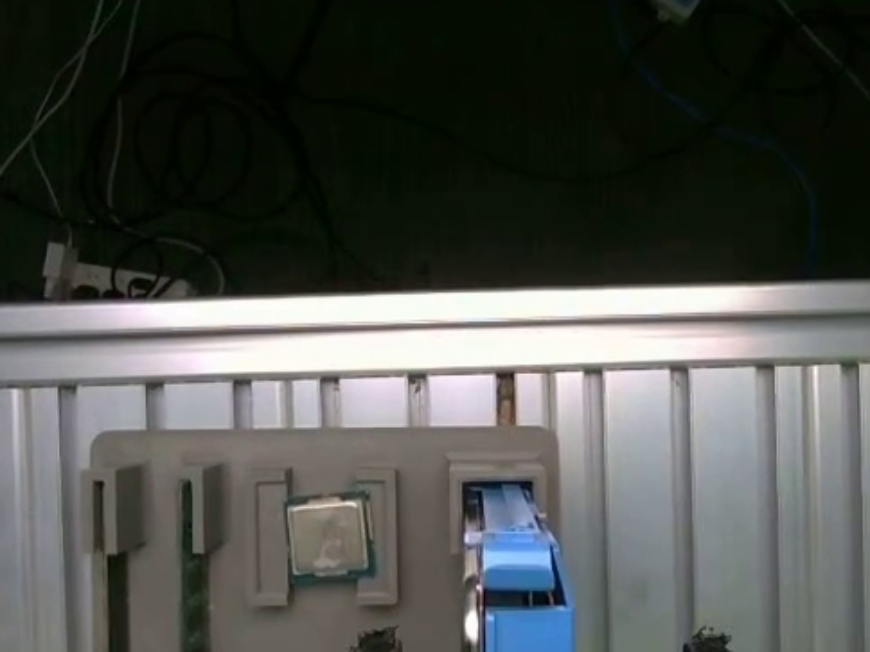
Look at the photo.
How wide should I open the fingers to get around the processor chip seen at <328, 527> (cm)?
Roughly 3.5cm

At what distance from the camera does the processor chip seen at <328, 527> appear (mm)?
Roughly 302mm

